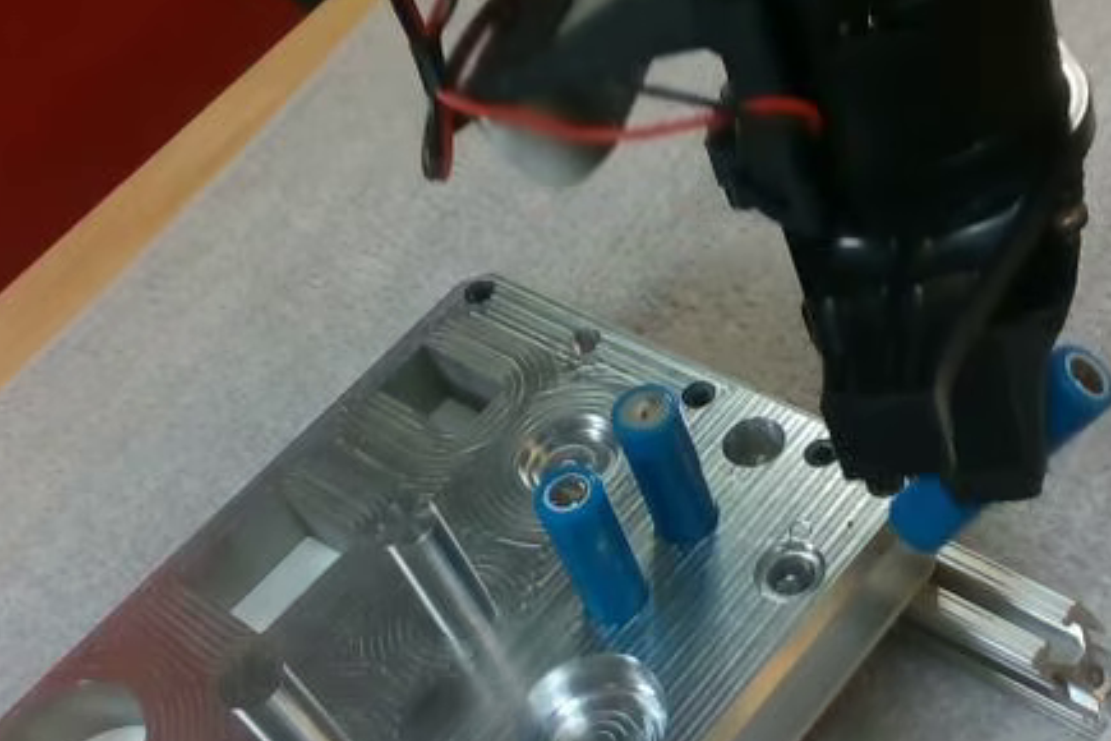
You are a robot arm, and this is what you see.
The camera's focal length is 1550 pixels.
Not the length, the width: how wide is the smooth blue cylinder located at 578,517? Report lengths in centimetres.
1.8 centimetres
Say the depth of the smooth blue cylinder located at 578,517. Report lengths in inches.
15.1 inches
